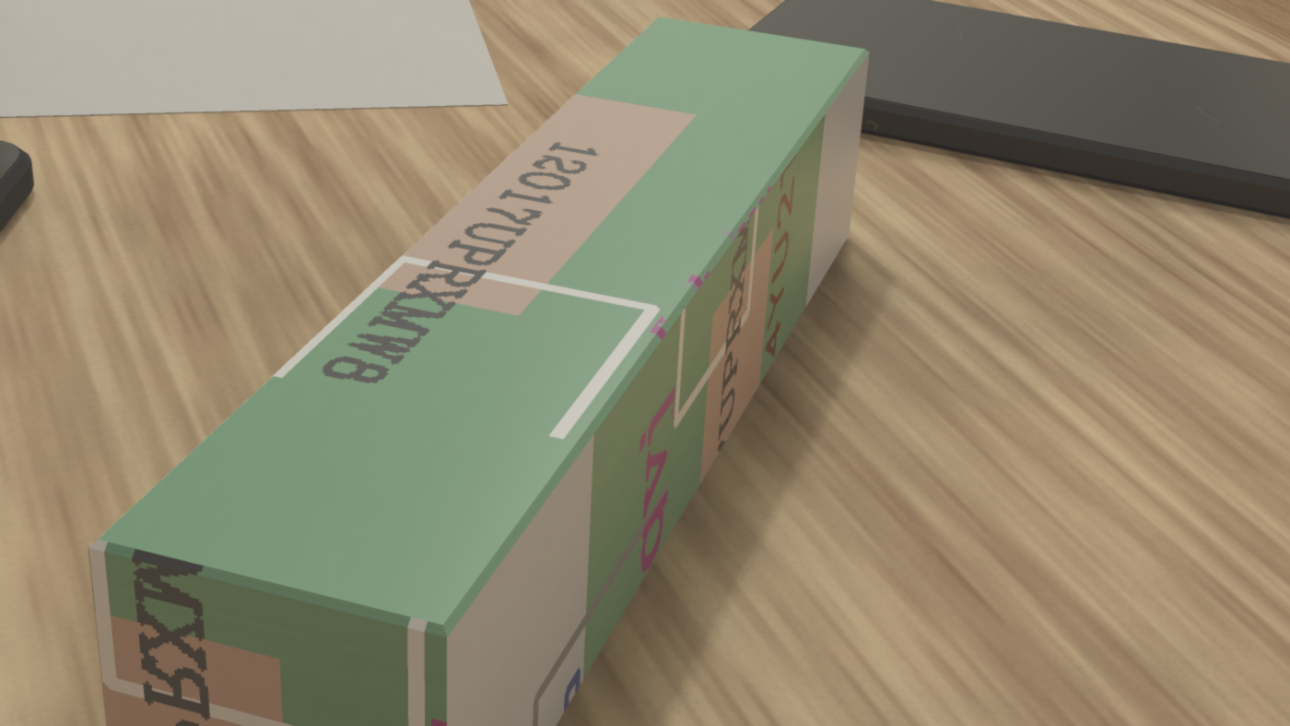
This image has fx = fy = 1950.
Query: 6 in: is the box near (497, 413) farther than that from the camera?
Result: Yes.
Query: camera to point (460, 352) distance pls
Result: Roughly 9.7 in.
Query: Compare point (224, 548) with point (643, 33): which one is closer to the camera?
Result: Point (224, 548).
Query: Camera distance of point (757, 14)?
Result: Roughly 19.3 in.
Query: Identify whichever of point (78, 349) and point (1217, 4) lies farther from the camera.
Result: Point (1217, 4).
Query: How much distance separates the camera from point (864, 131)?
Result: Roughly 16.6 in.
